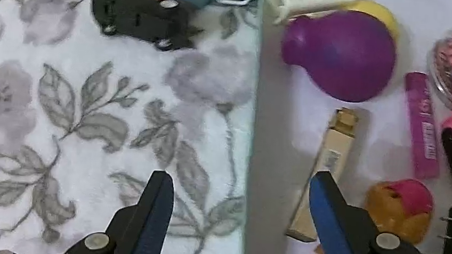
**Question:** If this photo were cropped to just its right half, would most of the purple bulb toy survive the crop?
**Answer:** yes

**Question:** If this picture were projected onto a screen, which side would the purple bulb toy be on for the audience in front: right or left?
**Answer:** right

